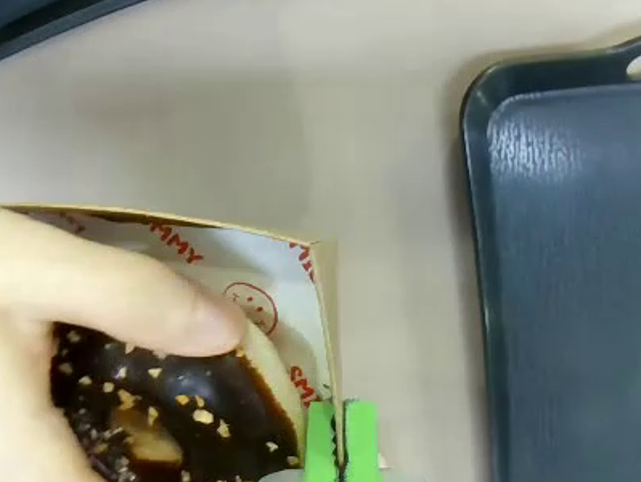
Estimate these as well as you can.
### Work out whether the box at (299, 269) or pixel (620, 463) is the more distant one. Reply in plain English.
It's pixel (620, 463).

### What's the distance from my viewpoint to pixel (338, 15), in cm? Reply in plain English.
That's 28.2 cm.

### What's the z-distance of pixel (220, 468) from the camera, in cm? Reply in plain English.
Roughly 14.9 cm from the viewpoint.

